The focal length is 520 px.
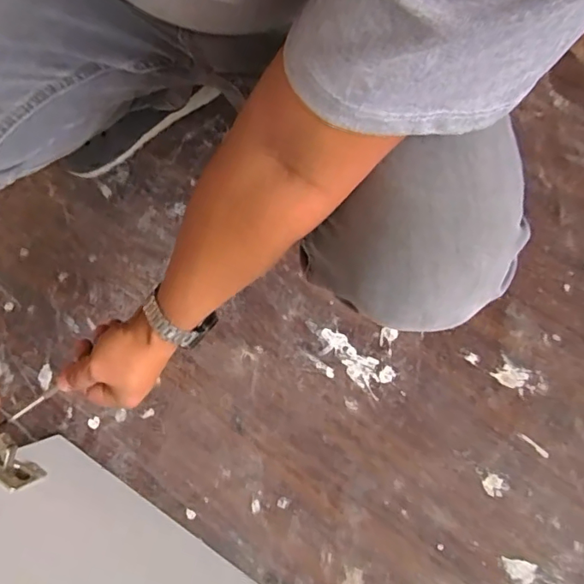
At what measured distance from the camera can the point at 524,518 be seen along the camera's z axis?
0.616m

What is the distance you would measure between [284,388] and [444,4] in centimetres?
48.2

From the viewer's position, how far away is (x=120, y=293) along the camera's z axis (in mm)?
646

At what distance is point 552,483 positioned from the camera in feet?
1.999

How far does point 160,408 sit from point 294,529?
0.208m

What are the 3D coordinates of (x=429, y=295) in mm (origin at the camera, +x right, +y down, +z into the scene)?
(84, 2, 329)

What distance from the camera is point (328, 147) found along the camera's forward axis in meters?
0.302

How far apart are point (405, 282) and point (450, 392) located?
1.200 ft

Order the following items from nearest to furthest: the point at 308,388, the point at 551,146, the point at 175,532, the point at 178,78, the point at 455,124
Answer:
the point at 455,124
the point at 178,78
the point at 175,532
the point at 308,388
the point at 551,146

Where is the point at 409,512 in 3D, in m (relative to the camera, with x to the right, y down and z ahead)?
(0.131, 0.249, 0.602)

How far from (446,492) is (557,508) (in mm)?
123

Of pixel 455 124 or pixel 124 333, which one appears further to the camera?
pixel 124 333

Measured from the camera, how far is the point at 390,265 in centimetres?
32.7

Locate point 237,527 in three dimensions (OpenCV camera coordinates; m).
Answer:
(-0.063, 0.268, 0.592)

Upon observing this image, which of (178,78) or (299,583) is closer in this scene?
(178,78)

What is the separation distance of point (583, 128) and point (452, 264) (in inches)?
22.42

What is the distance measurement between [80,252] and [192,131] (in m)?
0.225

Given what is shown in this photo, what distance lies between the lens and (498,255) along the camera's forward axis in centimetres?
33.4

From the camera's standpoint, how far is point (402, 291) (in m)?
0.330

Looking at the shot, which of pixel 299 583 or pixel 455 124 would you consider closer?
pixel 455 124

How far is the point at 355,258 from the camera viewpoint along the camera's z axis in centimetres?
34.1

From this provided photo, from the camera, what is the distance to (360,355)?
650 mm

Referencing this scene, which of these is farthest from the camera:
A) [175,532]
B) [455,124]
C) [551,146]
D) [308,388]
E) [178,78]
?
[551,146]
